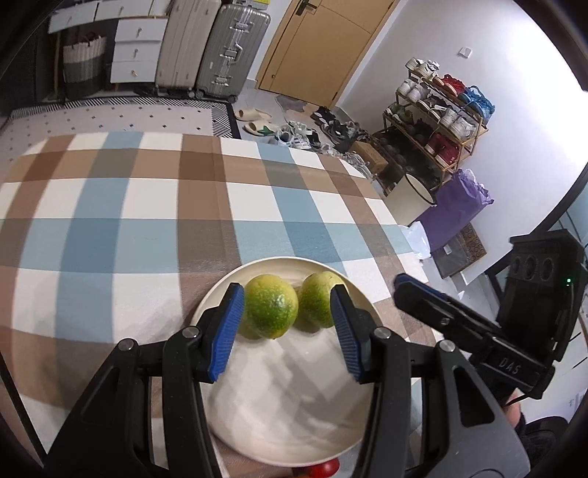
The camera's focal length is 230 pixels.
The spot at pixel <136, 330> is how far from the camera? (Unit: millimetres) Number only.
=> 173
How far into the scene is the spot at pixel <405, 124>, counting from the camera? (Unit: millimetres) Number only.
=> 1555
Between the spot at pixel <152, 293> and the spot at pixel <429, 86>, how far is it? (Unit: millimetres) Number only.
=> 2110
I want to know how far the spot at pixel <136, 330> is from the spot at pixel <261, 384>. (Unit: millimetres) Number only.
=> 139
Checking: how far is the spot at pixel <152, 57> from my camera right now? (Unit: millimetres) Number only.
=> 1108
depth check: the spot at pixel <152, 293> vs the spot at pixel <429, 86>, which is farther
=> spot at pixel <429, 86>
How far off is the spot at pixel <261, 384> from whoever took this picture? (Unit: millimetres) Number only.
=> 191
